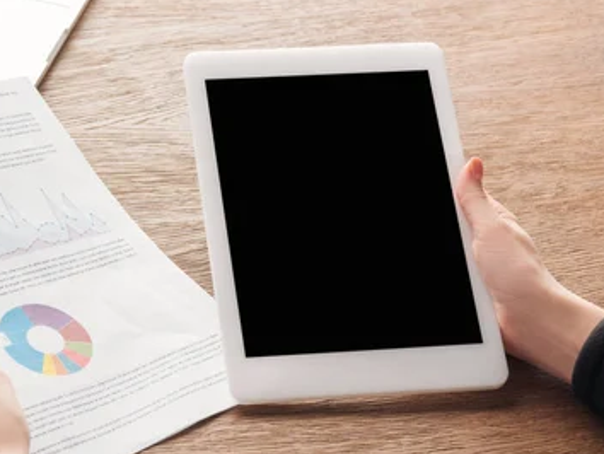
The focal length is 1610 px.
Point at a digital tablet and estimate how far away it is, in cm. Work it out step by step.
Pixel: (338, 222)
Edges: (284, 52), (393, 389)
Span in the image = sqrt((393 - 284)^2 + (389 - 52)^2) = 354 px
True span ≈ 22.7 cm
Distance from the camera = focal length * true span / span in the image = 1610 * 22.7 / 354 = 103.2 cm
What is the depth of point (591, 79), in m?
1.209
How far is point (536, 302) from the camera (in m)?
1.017
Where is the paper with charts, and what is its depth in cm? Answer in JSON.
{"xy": [23, 265], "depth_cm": 103.0}
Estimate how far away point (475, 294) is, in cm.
102.4
